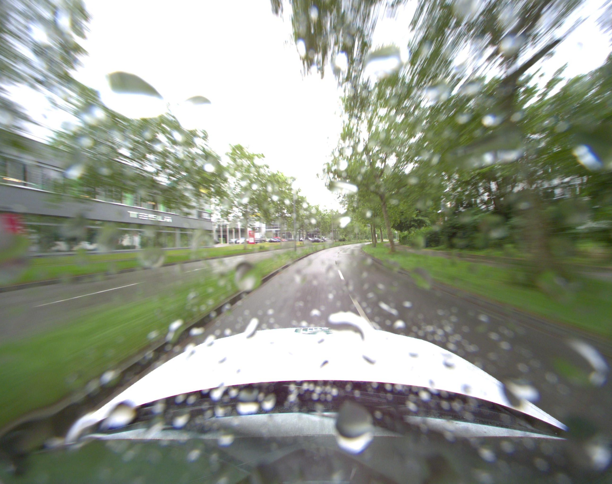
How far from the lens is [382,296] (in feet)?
21.2

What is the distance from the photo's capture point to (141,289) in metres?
7.82

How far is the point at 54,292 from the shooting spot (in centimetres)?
722

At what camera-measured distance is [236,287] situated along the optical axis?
646 cm

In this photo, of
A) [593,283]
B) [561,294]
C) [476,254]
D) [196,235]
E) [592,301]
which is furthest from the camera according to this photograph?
[196,235]

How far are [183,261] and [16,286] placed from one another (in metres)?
8.95

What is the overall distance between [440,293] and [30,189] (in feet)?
86.4

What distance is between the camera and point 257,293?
22.6 ft

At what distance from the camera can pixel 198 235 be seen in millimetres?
37343

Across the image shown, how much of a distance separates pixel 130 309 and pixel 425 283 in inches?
339

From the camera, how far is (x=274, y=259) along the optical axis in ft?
48.6

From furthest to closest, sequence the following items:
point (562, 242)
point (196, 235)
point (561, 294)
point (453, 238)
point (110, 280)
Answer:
point (196, 235) → point (453, 238) → point (562, 242) → point (110, 280) → point (561, 294)

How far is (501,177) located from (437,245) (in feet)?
31.8

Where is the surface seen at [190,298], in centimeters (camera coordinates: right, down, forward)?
(-254, 121, 485)

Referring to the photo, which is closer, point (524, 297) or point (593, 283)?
point (524, 297)

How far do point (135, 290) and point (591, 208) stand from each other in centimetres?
4184

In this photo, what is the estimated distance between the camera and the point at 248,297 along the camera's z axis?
6.44 m

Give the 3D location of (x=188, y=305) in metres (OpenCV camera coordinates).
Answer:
(-2.25, 1.18, 4.23)

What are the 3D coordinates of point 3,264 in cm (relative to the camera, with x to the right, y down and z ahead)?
(-1772, 133, 1323)

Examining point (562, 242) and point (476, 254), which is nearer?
point (562, 242)

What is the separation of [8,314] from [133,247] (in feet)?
76.7

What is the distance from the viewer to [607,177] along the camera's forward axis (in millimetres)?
16936

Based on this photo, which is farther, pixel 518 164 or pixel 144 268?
pixel 144 268
